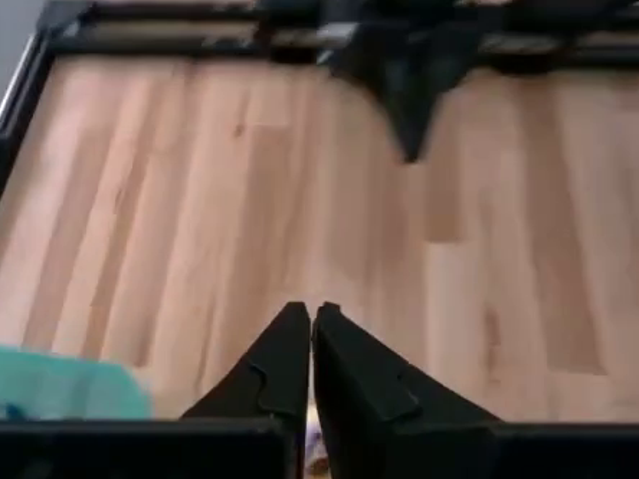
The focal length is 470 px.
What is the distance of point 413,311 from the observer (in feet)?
1.268

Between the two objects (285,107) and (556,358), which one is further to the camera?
(285,107)

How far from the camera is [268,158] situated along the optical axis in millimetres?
444

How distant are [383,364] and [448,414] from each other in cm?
1.6

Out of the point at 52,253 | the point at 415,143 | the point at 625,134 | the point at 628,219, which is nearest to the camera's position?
the point at 415,143

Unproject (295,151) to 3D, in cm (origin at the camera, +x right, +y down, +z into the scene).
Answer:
(-2.4, -8.4, 44.7)

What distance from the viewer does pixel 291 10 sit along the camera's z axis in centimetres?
48.3

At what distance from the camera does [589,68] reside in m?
0.494

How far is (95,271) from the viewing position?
394mm

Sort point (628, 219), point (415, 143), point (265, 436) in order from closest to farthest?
point (265, 436), point (415, 143), point (628, 219)

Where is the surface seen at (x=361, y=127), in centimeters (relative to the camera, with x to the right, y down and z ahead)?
(4.0, -10.9, 46.0)

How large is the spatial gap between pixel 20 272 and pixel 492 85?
48.4cm

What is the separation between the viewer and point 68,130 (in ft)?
1.489

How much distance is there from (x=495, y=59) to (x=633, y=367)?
31.2cm

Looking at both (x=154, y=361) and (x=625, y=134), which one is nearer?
(x=154, y=361)

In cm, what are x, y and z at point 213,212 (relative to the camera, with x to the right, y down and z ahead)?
(-9.7, -2.5, 41.9)

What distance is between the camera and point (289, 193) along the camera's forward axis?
0.428 meters

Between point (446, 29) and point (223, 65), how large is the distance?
0.896 feet

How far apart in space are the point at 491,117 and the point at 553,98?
2.58 inches

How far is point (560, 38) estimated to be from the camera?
0.491 metres

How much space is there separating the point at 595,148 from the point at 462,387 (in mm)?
260

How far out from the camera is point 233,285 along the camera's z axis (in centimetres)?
39.1

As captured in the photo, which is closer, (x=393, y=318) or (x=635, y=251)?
(x=393, y=318)
